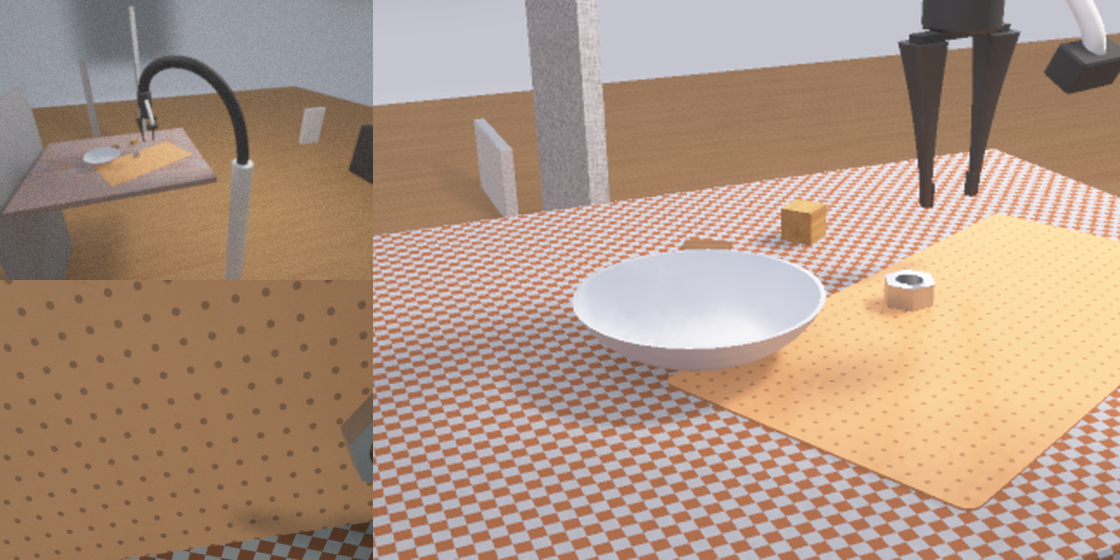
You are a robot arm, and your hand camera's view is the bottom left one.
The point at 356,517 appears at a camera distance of 18.5 centimeters.
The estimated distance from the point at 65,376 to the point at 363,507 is 14.6 centimeters.
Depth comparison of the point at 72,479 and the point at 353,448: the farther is the point at 72,479.
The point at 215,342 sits 15.9 centimeters from the camera.
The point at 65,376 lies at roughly 17.2 centimeters from the camera.
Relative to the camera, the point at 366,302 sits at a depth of 14.7 centimeters.
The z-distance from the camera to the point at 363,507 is 18.2 centimeters.
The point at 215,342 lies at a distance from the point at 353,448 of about 6.8 centimeters.
